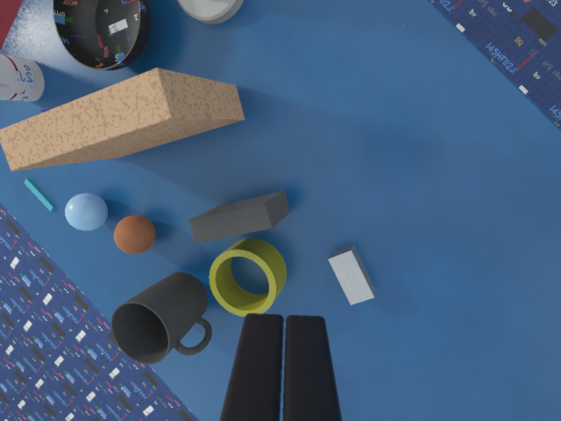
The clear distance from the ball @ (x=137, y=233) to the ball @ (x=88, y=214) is 3 centimeters.
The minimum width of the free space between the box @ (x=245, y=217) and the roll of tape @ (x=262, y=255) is 2 centimeters.
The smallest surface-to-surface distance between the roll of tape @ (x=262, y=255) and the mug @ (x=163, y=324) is 4 centimeters.
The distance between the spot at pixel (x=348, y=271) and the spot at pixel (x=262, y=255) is 11 centimeters.
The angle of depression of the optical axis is 68 deg.
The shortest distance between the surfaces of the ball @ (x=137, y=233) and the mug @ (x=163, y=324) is 5 centimeters.
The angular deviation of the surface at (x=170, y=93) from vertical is 0 deg.
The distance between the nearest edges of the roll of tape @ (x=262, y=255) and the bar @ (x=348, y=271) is 7 centimeters.
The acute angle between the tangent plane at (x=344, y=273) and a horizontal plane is 0 deg.
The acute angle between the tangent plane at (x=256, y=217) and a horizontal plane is 0 deg.
